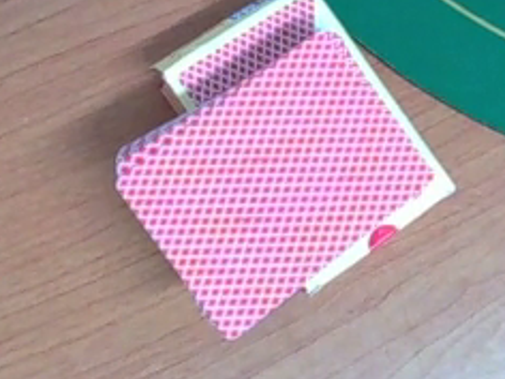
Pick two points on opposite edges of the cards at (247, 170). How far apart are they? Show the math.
Real size ≈ 9.3 cm
Edges: (152, 238), (378, 78)
Apparent size = √((378 − 152)² + (238 − 78)²) = 277 px
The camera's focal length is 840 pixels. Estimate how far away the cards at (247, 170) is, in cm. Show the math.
Depth = focal length × real size / apparent size = 840 × 9.3 / 277 = 28.2 cm
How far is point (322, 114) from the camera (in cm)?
28.1
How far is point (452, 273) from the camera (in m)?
0.307
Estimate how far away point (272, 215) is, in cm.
27.3
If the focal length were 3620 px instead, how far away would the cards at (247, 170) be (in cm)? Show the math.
Depth = focal length × real size / apparent size = 3620 × 9.3 / 277 = 121.5 cm
